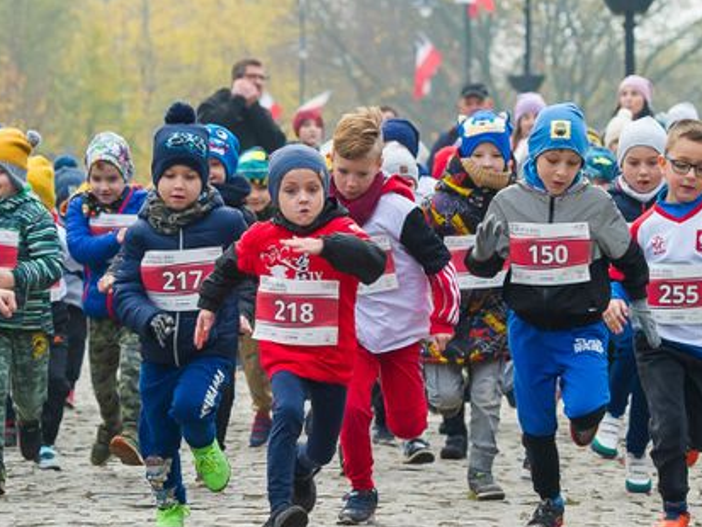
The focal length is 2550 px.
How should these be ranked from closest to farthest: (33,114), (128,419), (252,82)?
(128,419) < (252,82) < (33,114)

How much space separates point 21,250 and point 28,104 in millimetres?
62139

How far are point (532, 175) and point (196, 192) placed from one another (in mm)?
1488

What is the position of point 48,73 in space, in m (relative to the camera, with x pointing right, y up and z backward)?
(-8.94, 5.60, -75.29)

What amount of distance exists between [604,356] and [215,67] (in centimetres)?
6776

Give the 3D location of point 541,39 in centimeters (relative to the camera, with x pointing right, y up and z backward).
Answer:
(471, 553, -6327)

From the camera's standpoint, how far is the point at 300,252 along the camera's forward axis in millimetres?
9928

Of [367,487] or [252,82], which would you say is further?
[252,82]

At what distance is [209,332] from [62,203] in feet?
32.2

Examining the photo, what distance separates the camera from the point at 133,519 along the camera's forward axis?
11.1 metres

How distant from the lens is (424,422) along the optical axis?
11.4m

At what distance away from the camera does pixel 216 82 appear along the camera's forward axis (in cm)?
7795

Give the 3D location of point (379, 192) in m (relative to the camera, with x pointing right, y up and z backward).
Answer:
(0.12, 0.30, -10.89)

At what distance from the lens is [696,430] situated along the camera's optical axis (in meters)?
11.2

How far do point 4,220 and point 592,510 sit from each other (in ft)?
11.0

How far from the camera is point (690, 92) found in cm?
6606

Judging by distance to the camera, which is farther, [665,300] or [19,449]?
[19,449]

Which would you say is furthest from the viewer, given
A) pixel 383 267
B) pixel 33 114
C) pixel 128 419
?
pixel 33 114

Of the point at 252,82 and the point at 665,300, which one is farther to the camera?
the point at 252,82

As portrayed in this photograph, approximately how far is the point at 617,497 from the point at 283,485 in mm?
2788

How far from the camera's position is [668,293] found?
11.3m

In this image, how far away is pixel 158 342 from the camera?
10830mm

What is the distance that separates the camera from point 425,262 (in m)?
10.7
